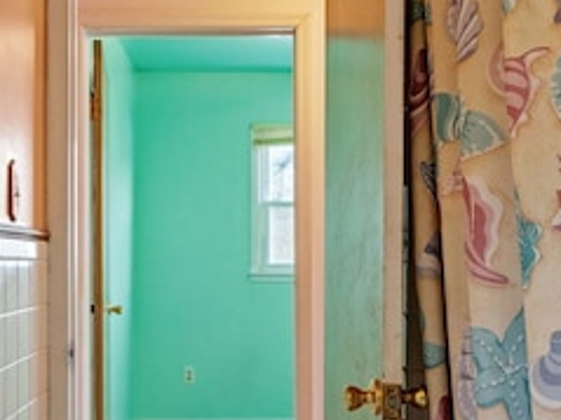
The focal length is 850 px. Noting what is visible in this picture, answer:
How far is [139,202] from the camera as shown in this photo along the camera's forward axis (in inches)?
234

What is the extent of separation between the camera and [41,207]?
2.09m

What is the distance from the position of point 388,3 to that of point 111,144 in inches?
136

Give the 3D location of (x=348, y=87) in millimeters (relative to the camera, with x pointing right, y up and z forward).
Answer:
(142, 255, 1810)

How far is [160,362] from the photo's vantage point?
590cm

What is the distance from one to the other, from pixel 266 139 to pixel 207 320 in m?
1.34

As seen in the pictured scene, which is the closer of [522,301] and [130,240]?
[522,301]

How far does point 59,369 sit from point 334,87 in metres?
0.97

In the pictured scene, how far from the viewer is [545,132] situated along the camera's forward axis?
1150 millimetres

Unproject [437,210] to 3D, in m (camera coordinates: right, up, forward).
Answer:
(0.28, 0.00, 1.54)

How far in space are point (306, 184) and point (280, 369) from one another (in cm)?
312

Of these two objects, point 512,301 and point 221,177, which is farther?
point 221,177

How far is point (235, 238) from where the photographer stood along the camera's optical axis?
19.6 feet

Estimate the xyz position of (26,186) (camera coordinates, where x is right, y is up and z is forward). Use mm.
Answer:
(-586, 52, 1944)

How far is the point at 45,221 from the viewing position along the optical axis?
2120 millimetres

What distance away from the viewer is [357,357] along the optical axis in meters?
1.66

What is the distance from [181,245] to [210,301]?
17.5 inches

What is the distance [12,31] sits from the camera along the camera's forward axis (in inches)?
72.1

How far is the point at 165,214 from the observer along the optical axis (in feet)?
19.5

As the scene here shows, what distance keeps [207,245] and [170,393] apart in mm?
1079

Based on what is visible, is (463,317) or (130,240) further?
(130,240)

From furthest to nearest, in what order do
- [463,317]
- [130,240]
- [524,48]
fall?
[130,240] → [463,317] → [524,48]

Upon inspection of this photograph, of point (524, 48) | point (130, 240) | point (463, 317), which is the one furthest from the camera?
point (130, 240)
